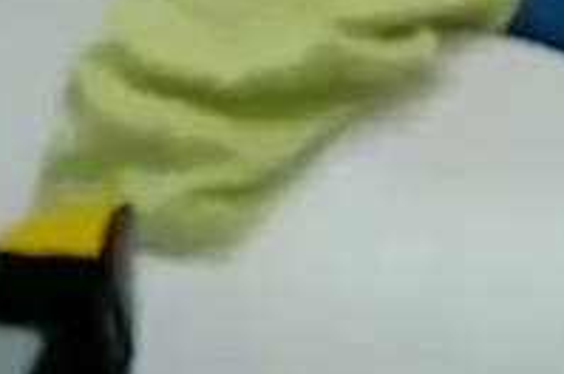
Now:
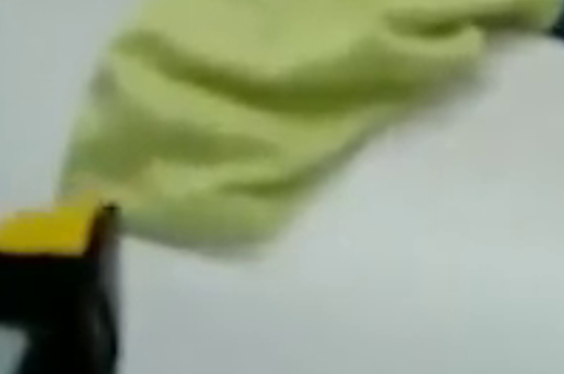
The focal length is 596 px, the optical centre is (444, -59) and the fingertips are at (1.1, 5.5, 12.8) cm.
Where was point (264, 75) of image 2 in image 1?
[224, 81]
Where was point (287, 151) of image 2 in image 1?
[247, 155]
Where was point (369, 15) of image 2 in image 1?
[326, 21]
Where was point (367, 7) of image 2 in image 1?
[323, 13]
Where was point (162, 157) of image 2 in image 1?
[132, 164]
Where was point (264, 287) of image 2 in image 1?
[234, 289]
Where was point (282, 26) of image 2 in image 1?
[240, 35]
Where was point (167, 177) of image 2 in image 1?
[138, 184]
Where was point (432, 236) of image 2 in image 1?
[393, 233]
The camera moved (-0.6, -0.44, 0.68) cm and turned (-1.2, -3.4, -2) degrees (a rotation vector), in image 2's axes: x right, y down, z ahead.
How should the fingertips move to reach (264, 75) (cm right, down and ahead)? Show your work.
In image 1: (224, 81)
Lens distortion: too large to triangulate
Estimated depth ≈ 25.2 cm
Right of the camera ≈ -8.0 cm
Down from the camera ≈ 6.0 cm
From the fingertips = (right, down, depth) − fingertips = (-8.0, 6.0, 25.2) − (1.1, 5.5, 12.8) = (-9.1, 0.5, 12.4) cm
Is that point where the fingertips would close? no
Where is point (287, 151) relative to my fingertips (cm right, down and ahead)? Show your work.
In image 1: (247, 155)
Lens distortion: too large to triangulate
Estimated depth ≈ 24.1 cm
Right of the camera ≈ -6.8 cm
Down from the camera ≈ 9.1 cm
From the fingertips = (right, down, depth) − fingertips = (-6.8, 9.1, 24.1) − (1.1, 5.5, 12.8) = (-7.9, 3.6, 11.3) cm
Is that point where the fingertips would close? no
